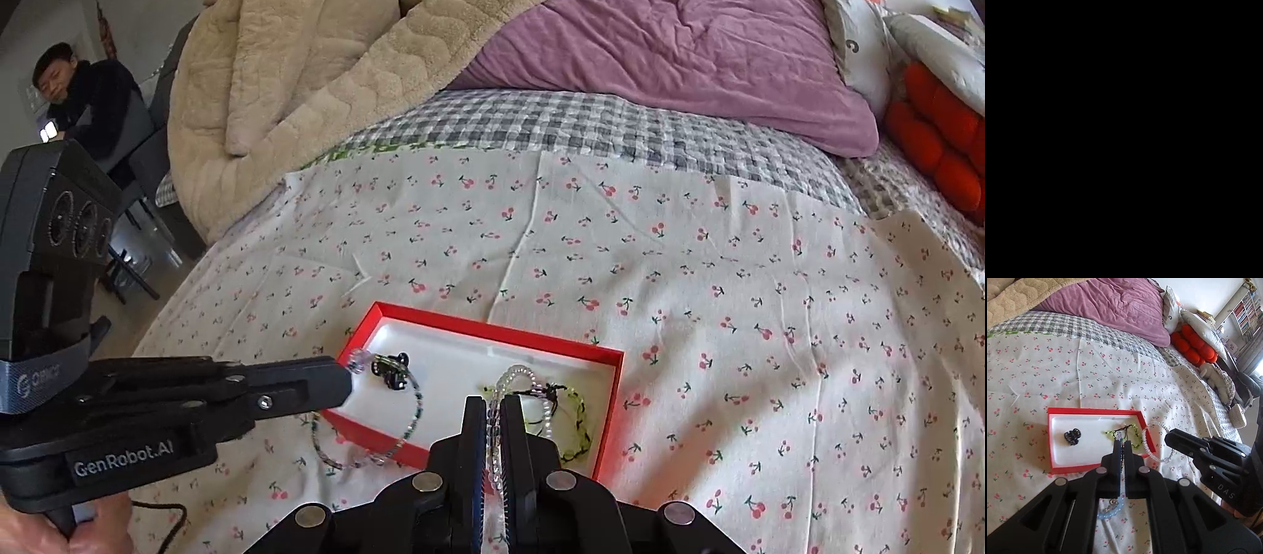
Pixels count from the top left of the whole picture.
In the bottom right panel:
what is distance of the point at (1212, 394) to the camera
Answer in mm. About 609 millimetres from the camera.
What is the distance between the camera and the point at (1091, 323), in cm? That's 40.8 centimetres.
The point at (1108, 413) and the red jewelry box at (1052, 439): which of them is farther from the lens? The point at (1108, 413) is further.
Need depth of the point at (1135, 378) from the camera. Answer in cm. Depth: 39.8 centimetres.
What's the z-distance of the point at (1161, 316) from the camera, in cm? Looks like 62.6 centimetres.
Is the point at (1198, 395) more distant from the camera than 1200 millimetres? no
